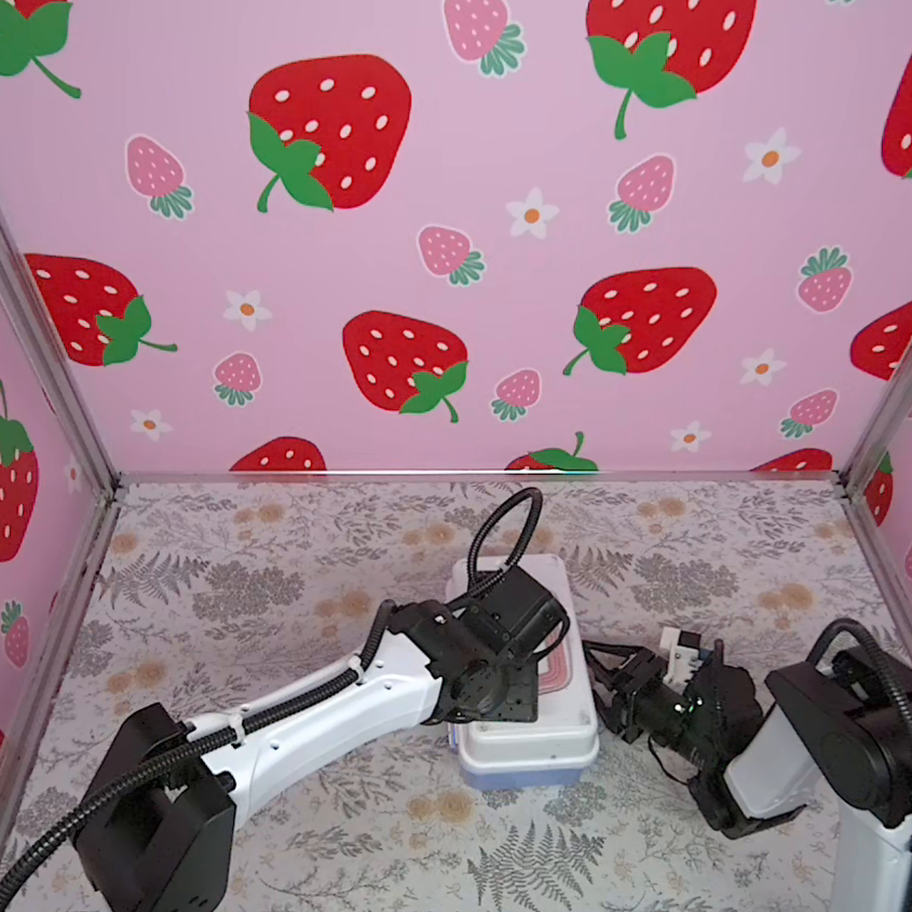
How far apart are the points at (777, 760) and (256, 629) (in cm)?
66.7
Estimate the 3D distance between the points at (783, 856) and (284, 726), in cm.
64.7
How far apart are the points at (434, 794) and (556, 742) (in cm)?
17.2
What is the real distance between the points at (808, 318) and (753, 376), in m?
0.107
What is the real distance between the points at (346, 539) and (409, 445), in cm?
18.4
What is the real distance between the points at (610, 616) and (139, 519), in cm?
71.0
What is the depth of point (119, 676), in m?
1.021
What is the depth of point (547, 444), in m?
1.233
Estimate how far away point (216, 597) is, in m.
1.100
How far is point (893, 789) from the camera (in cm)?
53.9
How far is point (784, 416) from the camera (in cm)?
119.8
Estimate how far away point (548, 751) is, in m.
0.853
